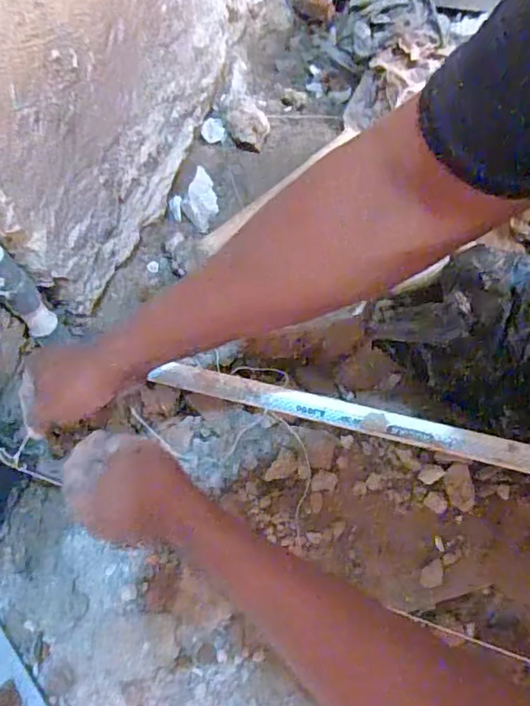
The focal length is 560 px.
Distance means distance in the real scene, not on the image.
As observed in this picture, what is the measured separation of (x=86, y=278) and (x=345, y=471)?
13.74 inches

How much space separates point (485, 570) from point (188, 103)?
651 millimetres

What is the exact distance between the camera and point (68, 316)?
64.2 centimetres

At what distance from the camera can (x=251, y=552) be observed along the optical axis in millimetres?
550

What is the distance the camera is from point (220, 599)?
522 millimetres

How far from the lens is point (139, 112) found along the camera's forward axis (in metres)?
0.64

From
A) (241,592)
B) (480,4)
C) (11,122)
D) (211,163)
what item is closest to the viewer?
(11,122)

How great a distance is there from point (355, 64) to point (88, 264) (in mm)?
489

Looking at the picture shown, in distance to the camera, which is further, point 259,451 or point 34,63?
point 259,451

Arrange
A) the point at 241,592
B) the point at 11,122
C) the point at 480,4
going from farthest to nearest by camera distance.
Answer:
the point at 480,4
the point at 241,592
the point at 11,122

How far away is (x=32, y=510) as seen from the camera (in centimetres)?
58.3

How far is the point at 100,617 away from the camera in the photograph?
1.675ft

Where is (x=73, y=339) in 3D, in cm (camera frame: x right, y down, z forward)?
(-22.0, -1.4, 64.8)

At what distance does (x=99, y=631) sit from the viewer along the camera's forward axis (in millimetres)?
503

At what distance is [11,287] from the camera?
52.8 centimetres

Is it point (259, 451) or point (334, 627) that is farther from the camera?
point (259, 451)

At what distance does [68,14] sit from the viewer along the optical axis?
1.649ft

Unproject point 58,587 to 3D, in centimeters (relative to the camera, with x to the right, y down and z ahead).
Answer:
(-20.1, 22.9, 53.3)

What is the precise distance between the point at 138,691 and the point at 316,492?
0.804 ft

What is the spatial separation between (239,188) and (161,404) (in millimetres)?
329

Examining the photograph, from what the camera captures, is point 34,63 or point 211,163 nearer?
point 34,63

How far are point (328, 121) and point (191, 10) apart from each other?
0.804 ft

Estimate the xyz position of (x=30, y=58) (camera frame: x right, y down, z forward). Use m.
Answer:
(-0.194, -0.243, 0.480)
